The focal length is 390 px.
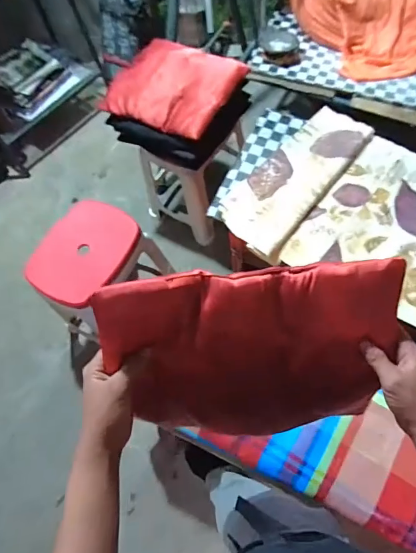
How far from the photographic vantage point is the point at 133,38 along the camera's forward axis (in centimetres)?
186.7

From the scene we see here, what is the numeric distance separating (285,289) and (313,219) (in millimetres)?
691

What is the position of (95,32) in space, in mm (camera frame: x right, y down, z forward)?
(-492, -1088, 1833)

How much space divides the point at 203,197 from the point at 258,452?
2.933 feet

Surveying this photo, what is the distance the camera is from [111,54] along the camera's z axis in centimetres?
191.2

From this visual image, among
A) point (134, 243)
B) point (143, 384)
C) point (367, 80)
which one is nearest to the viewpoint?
point (143, 384)

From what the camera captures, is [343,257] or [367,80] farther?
[367,80]

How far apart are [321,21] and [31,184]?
135.1cm

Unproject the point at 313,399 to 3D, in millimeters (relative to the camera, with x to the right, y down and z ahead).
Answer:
(143, 167, 507)

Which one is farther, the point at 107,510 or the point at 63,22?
the point at 63,22

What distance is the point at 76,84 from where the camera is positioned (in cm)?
179.8

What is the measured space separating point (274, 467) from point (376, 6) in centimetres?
150.5

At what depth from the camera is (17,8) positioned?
166.8 cm

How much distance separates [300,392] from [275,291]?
0.517ft

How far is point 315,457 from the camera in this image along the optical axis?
88.3cm

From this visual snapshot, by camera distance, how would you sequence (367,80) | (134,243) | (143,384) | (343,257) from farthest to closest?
(367,80) → (134,243) → (343,257) → (143,384)

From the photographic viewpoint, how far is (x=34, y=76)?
5.452 ft

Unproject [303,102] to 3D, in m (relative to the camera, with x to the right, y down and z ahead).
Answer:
(0.441, -0.792, 1.768)

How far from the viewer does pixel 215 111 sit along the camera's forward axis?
1142mm

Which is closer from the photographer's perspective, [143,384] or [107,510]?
[107,510]

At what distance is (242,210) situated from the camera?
109.5 cm

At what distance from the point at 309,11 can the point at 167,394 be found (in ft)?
5.010

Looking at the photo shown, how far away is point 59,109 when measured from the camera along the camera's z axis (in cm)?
187.4
